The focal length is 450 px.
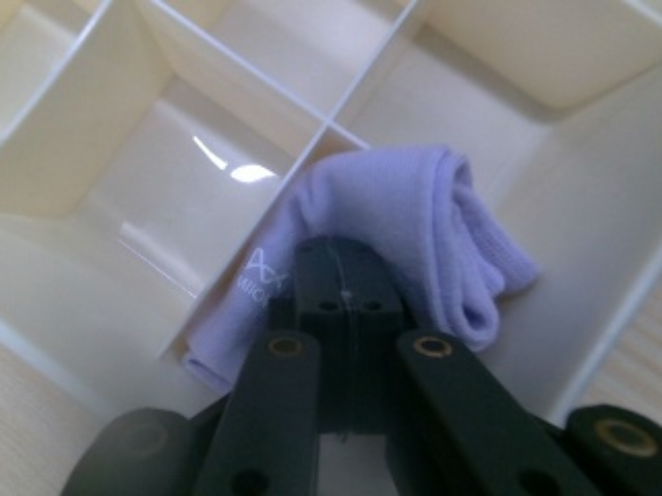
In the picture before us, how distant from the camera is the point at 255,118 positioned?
0.436ft

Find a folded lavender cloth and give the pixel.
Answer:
(412, 207)

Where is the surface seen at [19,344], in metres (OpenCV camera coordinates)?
(-0.048, 0.015, 0.065)

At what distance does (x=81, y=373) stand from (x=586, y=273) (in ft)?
0.301

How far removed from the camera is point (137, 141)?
5.58 inches

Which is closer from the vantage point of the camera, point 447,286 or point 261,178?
point 447,286

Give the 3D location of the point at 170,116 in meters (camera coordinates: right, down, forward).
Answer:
(-0.053, -0.043, 0.143)

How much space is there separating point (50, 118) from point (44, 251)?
35 millimetres

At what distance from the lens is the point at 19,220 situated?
118 mm

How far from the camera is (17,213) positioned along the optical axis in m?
0.115

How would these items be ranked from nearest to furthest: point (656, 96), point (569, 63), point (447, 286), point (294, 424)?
point (294, 424)
point (447, 286)
point (656, 96)
point (569, 63)

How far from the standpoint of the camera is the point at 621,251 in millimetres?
83

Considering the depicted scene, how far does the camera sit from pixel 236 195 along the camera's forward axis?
0.472ft

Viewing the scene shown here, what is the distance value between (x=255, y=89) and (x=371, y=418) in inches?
3.09

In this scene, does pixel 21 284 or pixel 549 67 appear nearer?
pixel 21 284

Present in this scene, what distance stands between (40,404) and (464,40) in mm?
180

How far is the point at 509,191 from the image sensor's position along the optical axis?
0.150 m

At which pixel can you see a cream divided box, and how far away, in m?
(61, 133), 0.109 m

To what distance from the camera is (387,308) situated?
0.250ft
